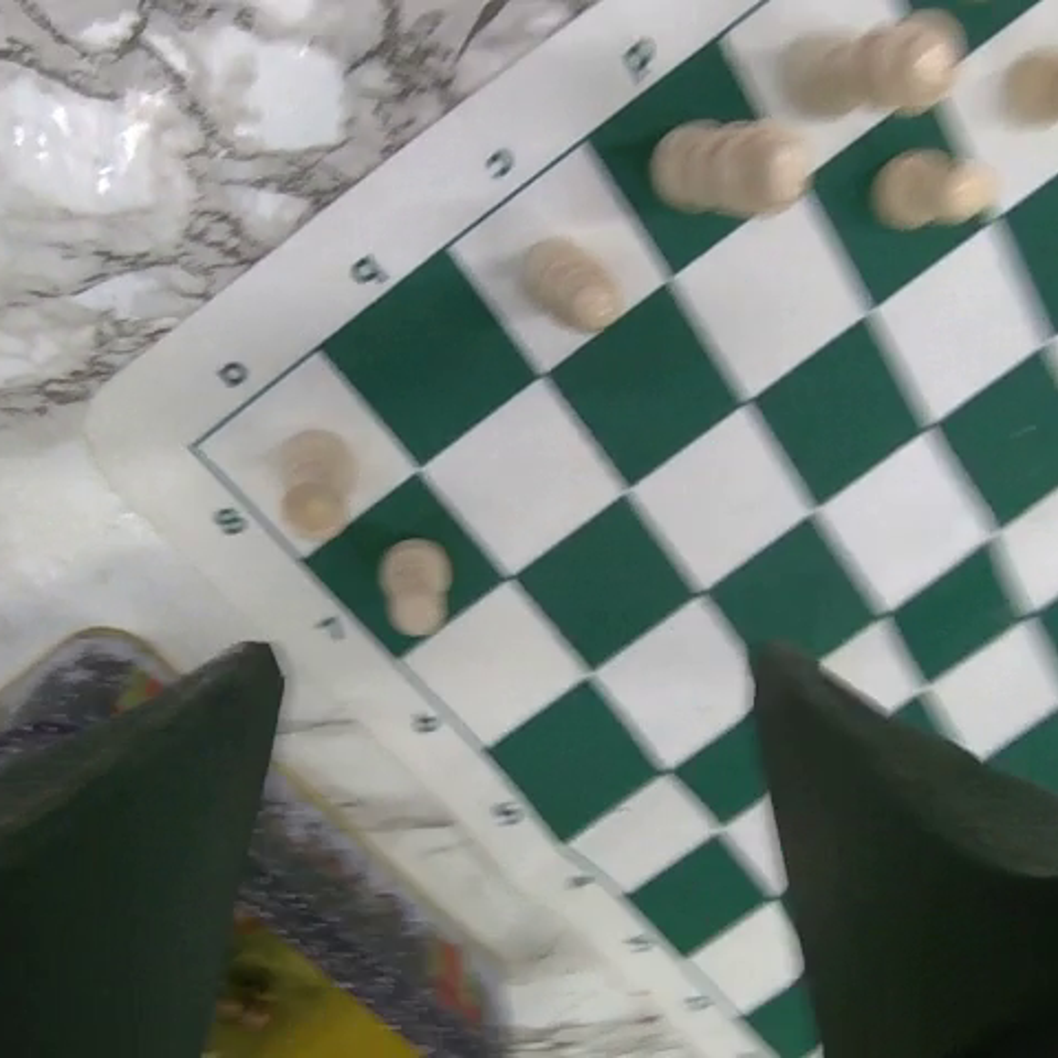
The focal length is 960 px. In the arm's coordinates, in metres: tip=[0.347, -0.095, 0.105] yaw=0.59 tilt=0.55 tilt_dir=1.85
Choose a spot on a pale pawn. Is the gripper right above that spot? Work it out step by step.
Pale pawn: pixel (574, 287)
Where the gripper would land: (456, 490)
Gap right in the picture ≈ 0.021 m
Gap up in the picture ≈ 0.051 m
Picture right, in the arm's axes = (cos(yaw), sin(yaw)) = (cos(0.59), sin(0.59)) = (0.831, 0.556)
Picture up, in the arm's axes = (-sin(yaw), cos(yaw)) = (-0.556, 0.831)
Move = gap right × picture right + gap up × picture up = 0.021 × (0.831, 0.556) + 0.051 × (-0.556, 0.831) = (-0.011, 0.054) m
New position = tip + move = (0.347, -0.095) + (-0.011, 0.054) = (0.336, -0.041) m
Length of the move = √((-0.011)² + 0.054²) = 0.055 m
Lined up (within 0.02 m)? 0.055 ≥ 0.02, so no
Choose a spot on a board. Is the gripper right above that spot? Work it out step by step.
Board: pixel (1041, 452)
Where the gripper would land: (456, 490)
Gap right in the picture ≈ 0.158 m
Gap up in the picture ≈ 0.002 m
Picture right, in the arm's axes = (cos(yaw), sin(yaw)) = (cos(0.59), sin(0.59)) = (0.831, 0.556)
Picture up, in the arm's axes = (-sin(yaw), cos(yaw)) = (-0.556, 0.831)
Move = gap right × picture right + gap up × picture up = 0.158 × (0.831, 0.556) + 0.002 × (-0.556, 0.831) = (0.130, 0.090) m
New position = tip + move = (0.347, -0.095) + (0.130, 0.090) = (0.477, -0.005) m
Length of the move = √(0.130² + 0.090²) = 0.158 m
Lined up (within 0.02 m)? 0.158 ≥ 0.02, so no
